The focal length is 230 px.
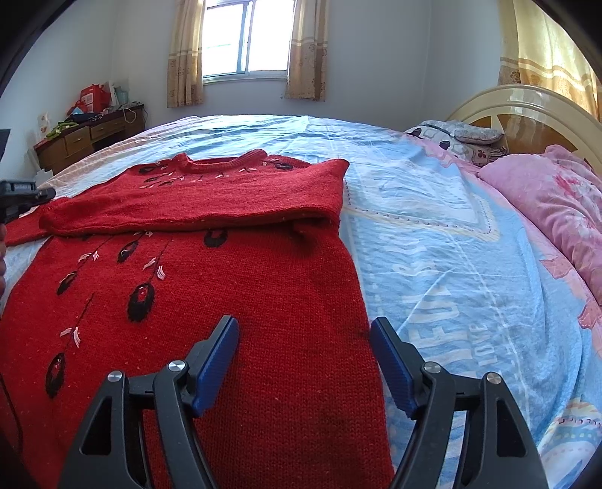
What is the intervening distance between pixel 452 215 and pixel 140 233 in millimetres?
362

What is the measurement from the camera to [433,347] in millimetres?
116

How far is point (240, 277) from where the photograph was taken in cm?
14.0

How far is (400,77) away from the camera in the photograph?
141.7 cm

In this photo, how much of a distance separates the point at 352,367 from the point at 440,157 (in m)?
0.734

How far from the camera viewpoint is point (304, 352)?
4.19 inches

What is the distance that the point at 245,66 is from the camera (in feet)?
4.869

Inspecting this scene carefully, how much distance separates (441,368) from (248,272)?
11.9 cm

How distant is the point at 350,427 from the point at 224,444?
0.054 m

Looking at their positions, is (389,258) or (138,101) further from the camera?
(138,101)

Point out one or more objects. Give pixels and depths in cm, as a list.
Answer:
- bed (433, 211): 26.6 cm
- red sweater (233, 293): 13.0 cm

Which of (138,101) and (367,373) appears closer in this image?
(367,373)

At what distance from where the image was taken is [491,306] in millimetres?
139

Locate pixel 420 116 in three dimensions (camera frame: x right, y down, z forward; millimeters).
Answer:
(1076, -1310, 1615)

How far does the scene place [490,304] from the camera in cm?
14.1

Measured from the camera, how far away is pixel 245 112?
1.725m

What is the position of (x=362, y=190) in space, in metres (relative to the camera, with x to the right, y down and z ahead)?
(0.080, -0.093, 0.292)
